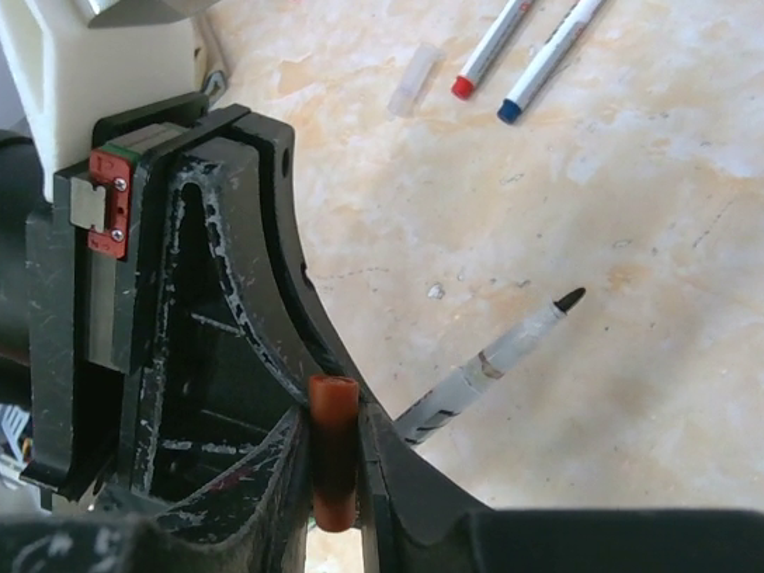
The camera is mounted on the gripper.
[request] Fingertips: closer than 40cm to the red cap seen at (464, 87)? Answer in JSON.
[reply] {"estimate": true}
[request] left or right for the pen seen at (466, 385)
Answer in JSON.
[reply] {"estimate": "right"}
